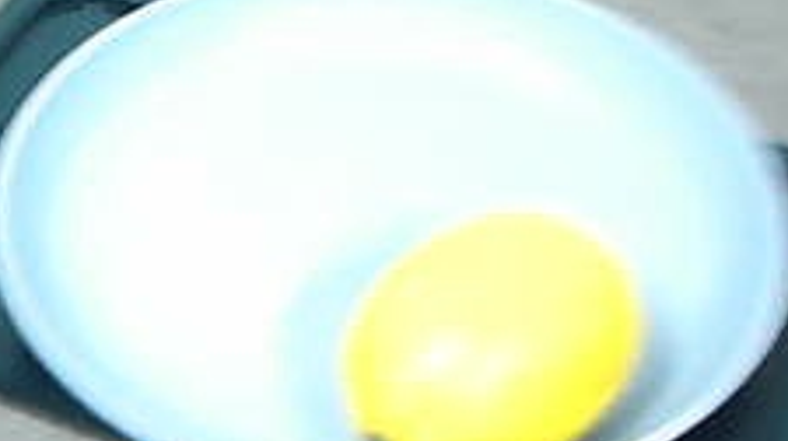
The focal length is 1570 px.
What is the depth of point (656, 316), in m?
0.39
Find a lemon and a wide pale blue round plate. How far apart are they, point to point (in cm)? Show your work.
Lemon: at (495, 337), depth ≈ 33.3 cm
Wide pale blue round plate: at (208, 180), depth ≈ 43.3 cm
Offset across the image ≈ 6.9 cm
Depth offset = 43.3 − 33.3 = 10.0 cm
Total distance = √(offset across the image² + depth offset²) = √(6.9² + 10.0²) = 12.1 cm
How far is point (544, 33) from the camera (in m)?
0.45
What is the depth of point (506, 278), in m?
0.34
